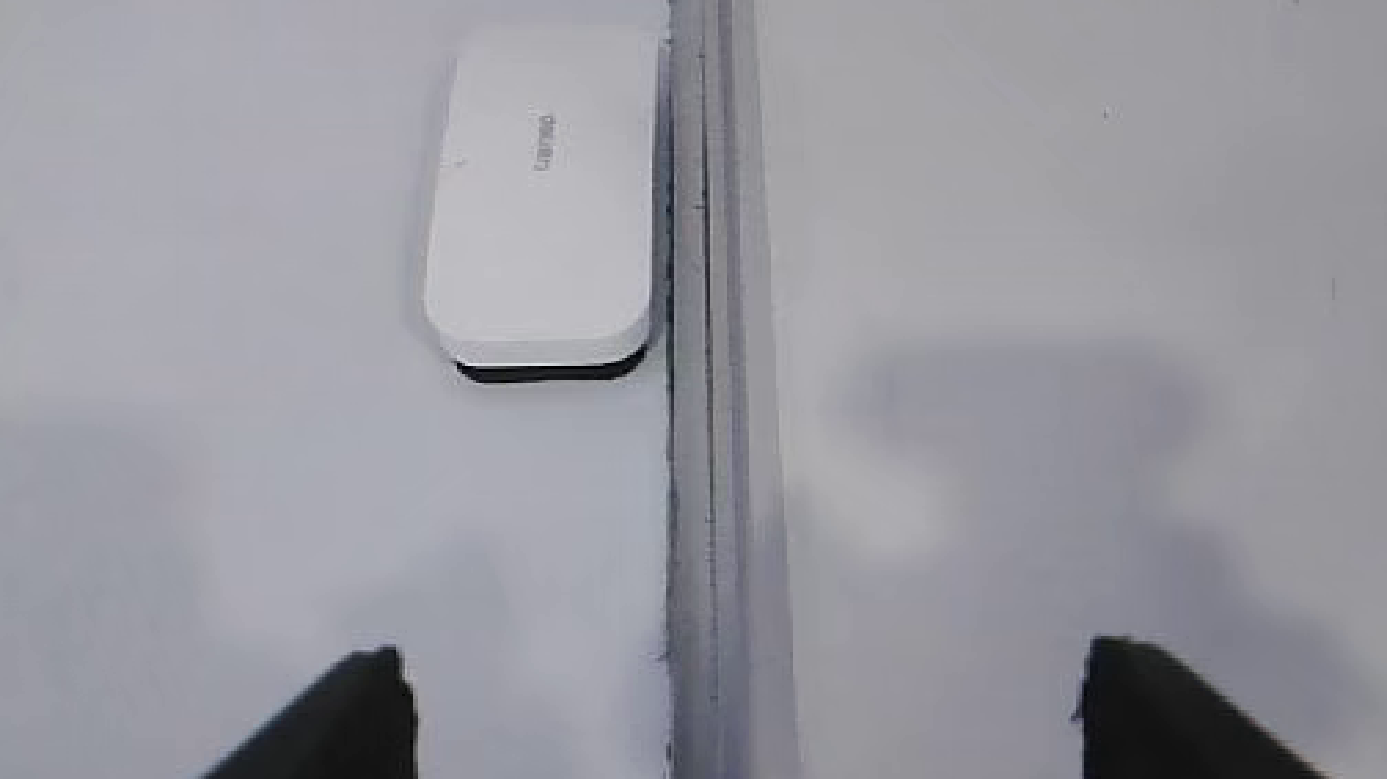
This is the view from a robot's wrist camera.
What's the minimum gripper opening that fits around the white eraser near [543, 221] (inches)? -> 2.5 inches
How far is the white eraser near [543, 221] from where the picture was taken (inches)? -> 14.8 inches
